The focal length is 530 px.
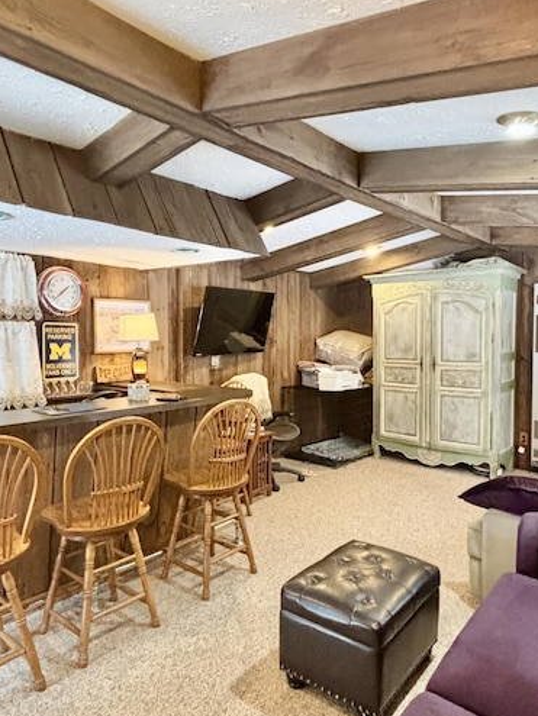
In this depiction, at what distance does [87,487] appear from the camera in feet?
9.67

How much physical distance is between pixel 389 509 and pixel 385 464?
1.44 m

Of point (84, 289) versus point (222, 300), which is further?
point (222, 300)

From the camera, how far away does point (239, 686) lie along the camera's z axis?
2.21 meters

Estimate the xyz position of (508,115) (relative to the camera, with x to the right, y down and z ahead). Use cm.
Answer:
(96, -97, 212)

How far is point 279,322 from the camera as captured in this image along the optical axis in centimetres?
586

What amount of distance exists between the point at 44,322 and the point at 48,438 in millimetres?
1203

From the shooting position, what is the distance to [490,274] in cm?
507

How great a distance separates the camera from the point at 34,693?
2.17 m

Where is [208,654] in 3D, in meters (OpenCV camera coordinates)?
(-0.28, 1.36, 2.42)

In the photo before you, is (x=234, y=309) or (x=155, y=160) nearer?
(x=155, y=160)

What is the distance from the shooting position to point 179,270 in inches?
183

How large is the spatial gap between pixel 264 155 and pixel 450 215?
2.10m

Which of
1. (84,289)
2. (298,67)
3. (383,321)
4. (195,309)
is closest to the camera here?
(298,67)

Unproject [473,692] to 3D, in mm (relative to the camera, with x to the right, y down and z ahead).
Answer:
(582, 953, 1505)

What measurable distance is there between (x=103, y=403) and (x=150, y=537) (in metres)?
0.91

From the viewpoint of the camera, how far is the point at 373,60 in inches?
57.7

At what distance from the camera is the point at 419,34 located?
1.40 m

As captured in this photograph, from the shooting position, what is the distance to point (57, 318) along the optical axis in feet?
12.3

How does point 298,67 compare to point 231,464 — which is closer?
point 298,67

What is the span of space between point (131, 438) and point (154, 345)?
6.88 feet

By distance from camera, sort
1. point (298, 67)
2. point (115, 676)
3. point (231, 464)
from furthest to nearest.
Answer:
1. point (231, 464)
2. point (115, 676)
3. point (298, 67)

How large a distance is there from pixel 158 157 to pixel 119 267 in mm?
1948
